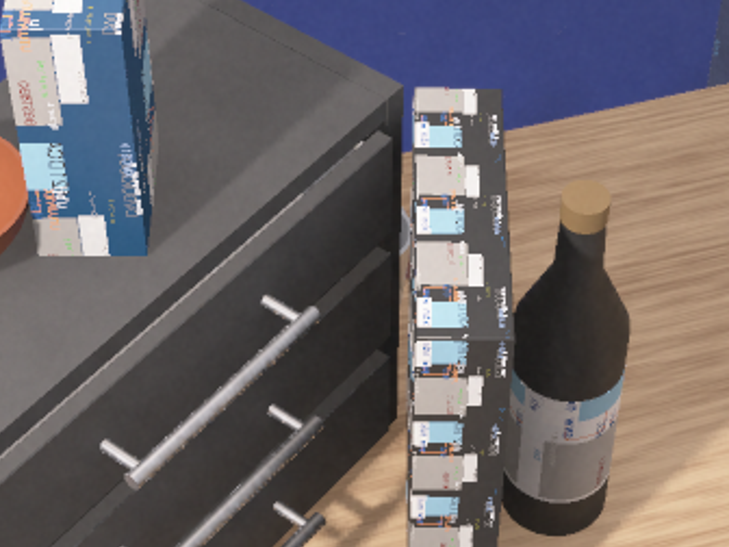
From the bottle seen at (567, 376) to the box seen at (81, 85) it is 0.40 metres.
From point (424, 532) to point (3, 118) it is 0.37 metres.
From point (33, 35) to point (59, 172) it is 0.10 metres.
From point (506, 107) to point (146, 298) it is 1.88 metres.
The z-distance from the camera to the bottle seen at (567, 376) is 1.28 metres.
